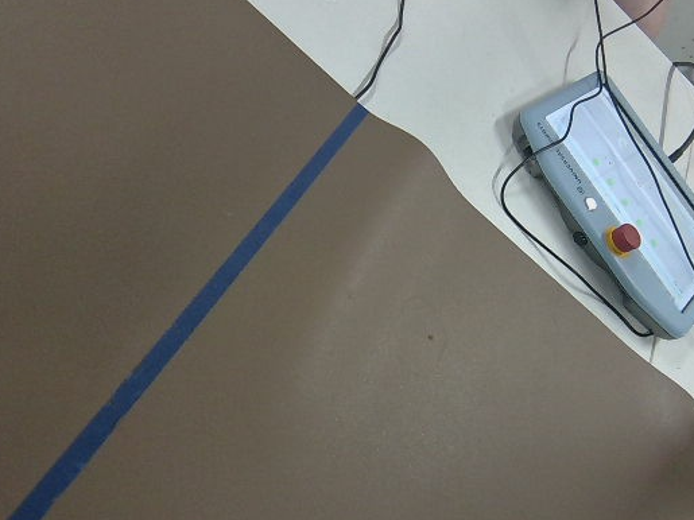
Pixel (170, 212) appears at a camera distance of 33.2 centimeters.
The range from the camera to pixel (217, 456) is 29.3 centimeters.
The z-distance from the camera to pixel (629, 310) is 66.4 centimeters.
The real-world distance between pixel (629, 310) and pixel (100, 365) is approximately 56.4 centimeters.
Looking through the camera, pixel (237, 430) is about 30.2 centimeters away.
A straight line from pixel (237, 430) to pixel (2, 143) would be 17.5 centimeters long.
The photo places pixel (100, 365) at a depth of 28.5 centimeters.
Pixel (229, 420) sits 30.2 centimeters from the camera.
